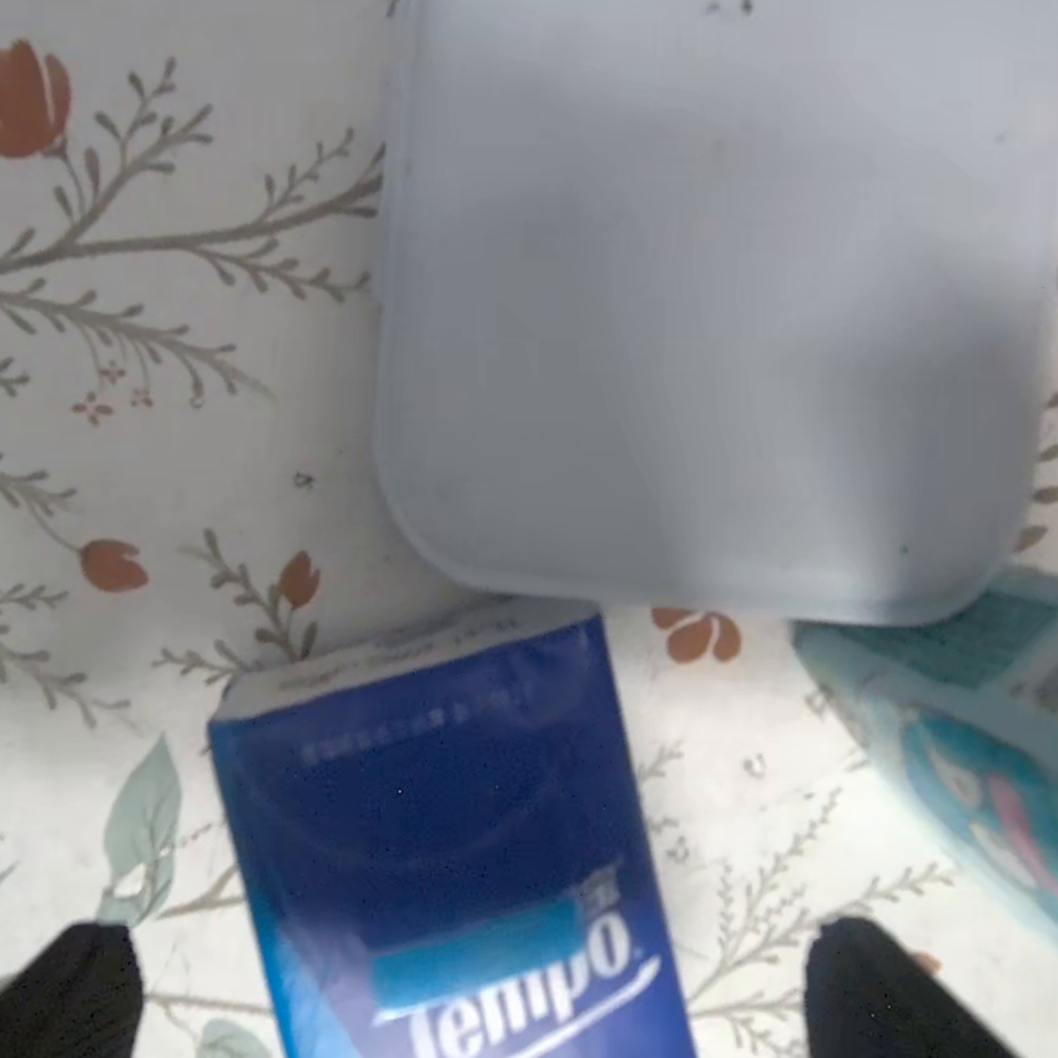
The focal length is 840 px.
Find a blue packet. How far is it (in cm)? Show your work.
Position in the image: (422, 761)
Edges: (267, 976), (657, 888)
Size in pixels = √((657 − 267)² + (976 − 888)²) = 400 px
Physical size ≈ 5.0 cm
Depth = focal length × physical size / size in pixels = 840 × 5.0 / 400 = 10.5 cm
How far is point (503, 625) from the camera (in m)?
0.11
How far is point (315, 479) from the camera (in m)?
0.13
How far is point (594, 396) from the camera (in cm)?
10.4
